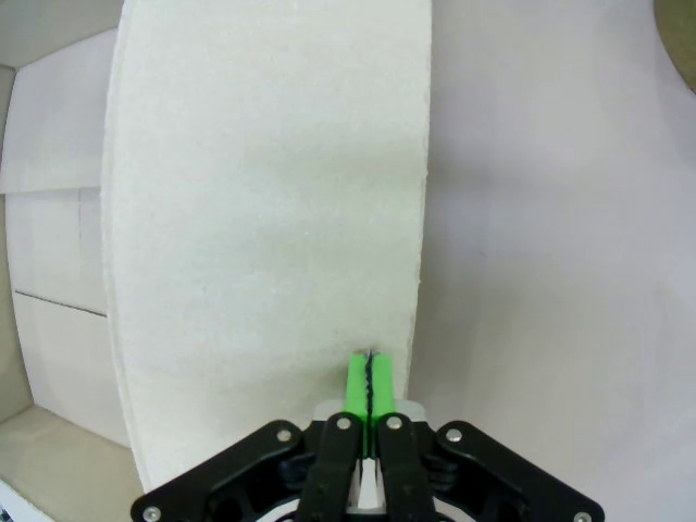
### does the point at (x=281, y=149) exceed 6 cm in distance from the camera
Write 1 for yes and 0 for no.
1

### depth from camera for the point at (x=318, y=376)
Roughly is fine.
14 cm

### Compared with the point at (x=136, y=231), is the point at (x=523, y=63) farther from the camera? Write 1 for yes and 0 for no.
1

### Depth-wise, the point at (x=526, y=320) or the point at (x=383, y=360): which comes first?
the point at (x=383, y=360)

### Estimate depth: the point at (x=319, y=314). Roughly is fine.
13 cm

